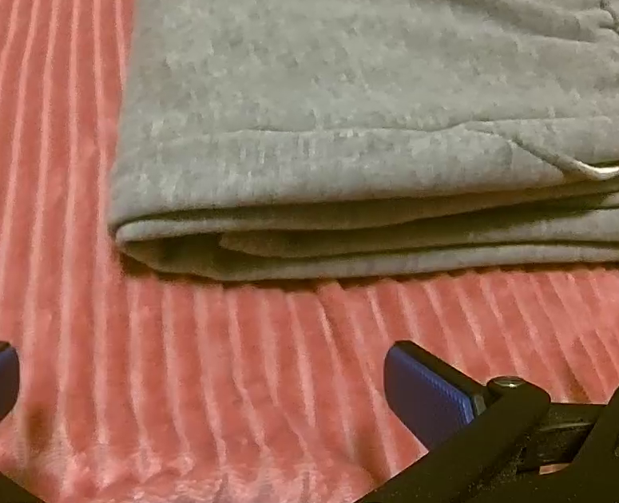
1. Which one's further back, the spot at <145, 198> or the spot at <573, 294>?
The spot at <573, 294> is the farther one.
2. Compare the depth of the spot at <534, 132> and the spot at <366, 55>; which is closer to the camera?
The spot at <534, 132>, it seems.
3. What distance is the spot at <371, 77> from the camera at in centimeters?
Approximately 25.9 cm.
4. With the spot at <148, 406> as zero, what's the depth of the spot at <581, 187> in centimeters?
Around 5.1 cm, I think.
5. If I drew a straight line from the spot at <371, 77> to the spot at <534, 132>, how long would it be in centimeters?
Somewhere around 7.7 cm.
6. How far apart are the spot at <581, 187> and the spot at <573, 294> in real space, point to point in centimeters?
I get 5.0 cm.
